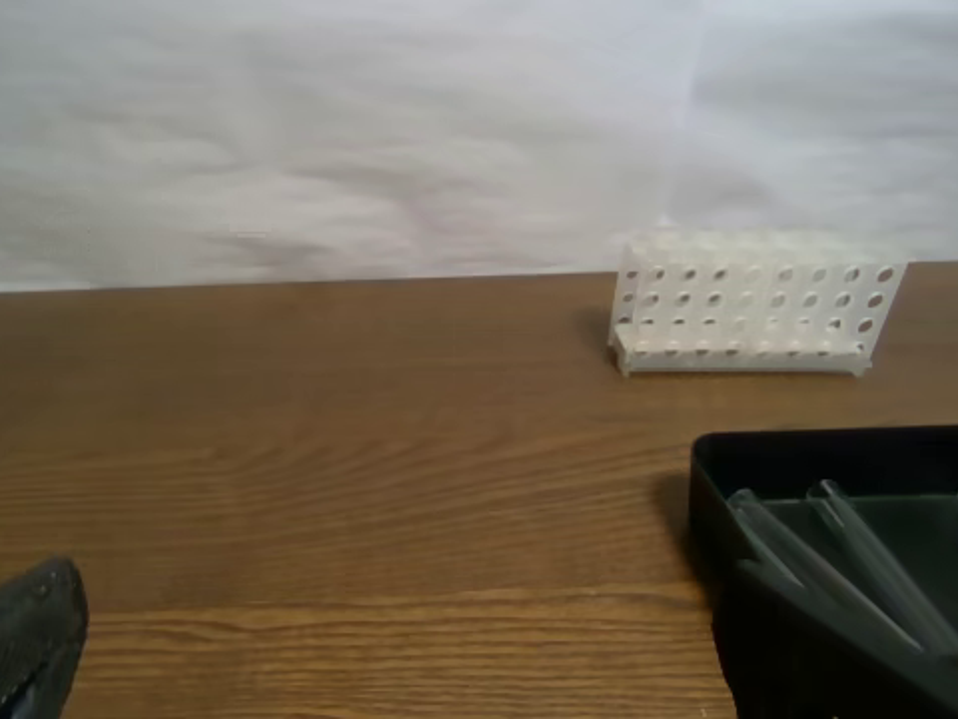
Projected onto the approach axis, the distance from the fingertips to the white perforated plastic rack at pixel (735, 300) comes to 37.2cm.
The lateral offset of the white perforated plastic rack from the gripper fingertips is 21.7cm to the right.
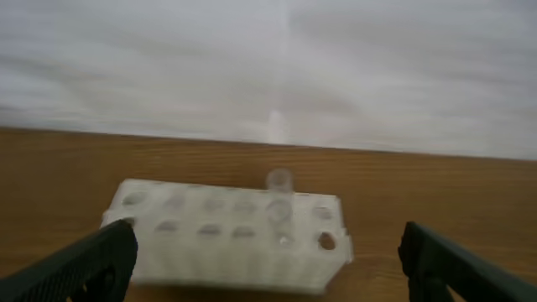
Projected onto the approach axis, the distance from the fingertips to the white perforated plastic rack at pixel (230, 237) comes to 7.8cm.
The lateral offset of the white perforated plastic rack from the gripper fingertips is 3.0cm to the left.
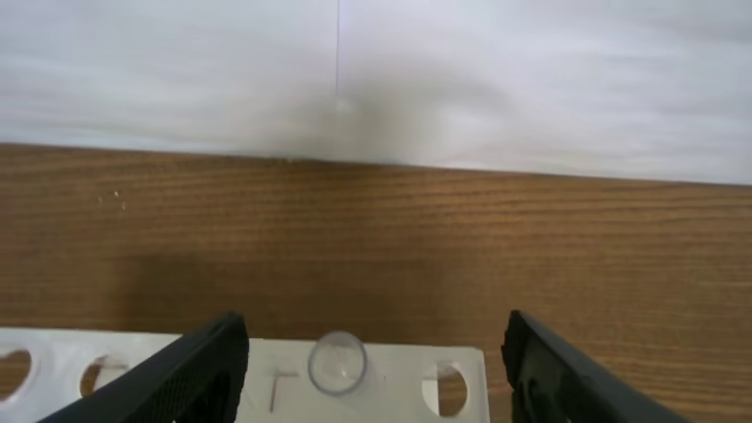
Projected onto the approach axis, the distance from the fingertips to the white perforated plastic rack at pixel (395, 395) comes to 1.7cm.
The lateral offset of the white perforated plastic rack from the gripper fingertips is 0.7cm to the right.
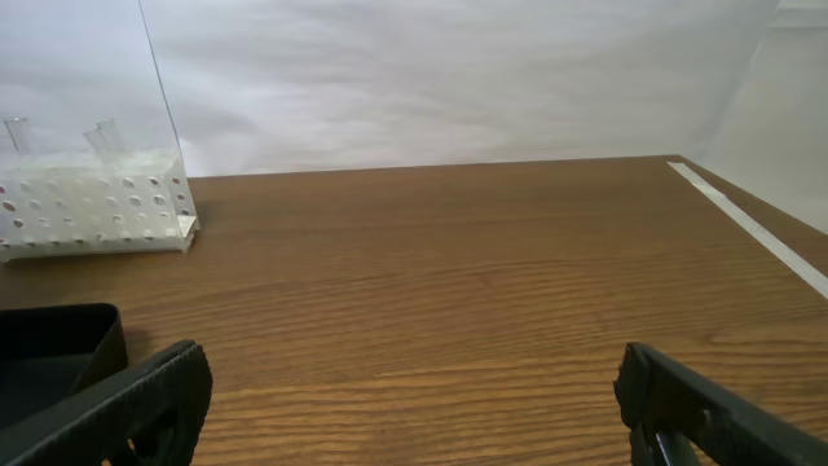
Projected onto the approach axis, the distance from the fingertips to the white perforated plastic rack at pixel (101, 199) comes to 29.8cm.
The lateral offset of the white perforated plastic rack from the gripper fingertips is 30.8cm to the left.
